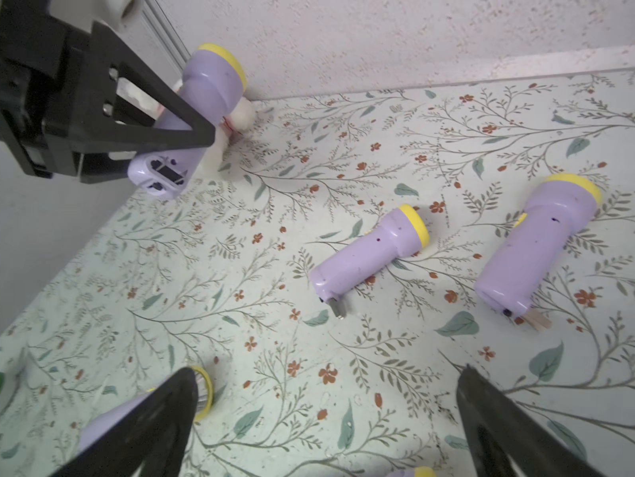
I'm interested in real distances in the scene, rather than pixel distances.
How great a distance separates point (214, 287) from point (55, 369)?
0.809ft

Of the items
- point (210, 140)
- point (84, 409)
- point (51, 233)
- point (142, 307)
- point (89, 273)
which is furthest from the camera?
point (51, 233)

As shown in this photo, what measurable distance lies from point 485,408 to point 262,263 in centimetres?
29.4

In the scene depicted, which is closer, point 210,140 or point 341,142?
point 210,140

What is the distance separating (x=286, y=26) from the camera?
1.667ft

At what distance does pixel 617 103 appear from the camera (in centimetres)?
28.5

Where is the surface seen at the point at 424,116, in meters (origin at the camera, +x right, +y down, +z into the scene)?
(0.162, -0.173, 0.393)

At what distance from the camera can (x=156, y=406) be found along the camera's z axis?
0.255 feet

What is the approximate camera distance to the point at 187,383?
0.304 feet

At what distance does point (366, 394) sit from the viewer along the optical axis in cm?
22.4

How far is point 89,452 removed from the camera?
0.06 meters

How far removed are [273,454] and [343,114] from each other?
1.500 ft

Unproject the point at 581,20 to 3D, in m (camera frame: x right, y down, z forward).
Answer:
(0.342, -0.262, 0.324)

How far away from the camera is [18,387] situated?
1.267 feet

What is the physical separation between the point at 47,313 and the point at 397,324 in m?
0.57

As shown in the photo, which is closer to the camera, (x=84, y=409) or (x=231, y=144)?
(x=84, y=409)

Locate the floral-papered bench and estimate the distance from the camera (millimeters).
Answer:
[465, 136], 342 millimeters

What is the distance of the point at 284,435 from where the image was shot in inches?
9.06

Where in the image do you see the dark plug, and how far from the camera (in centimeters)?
(168, 175), 18.3 centimeters
